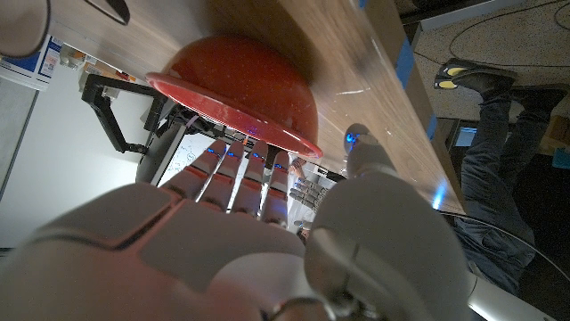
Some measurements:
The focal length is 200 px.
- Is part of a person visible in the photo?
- Yes, a person's legs and shoes are visible.
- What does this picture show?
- A robotic hand is reaching toward a round, shiny object at a wooden table, with a person's legs visible off to one side.
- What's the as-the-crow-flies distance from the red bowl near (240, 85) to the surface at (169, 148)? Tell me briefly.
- 77.8 cm
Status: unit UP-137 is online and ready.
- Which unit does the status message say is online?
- The unit that is online is UP-137.
